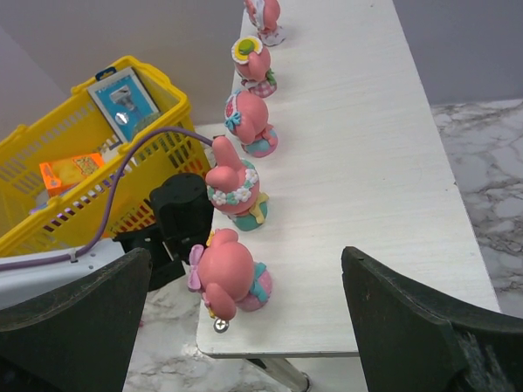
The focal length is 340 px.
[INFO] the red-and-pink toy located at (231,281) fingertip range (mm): 67
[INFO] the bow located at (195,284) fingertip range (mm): 78
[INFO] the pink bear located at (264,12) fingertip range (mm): 352
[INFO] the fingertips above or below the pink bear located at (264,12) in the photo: below
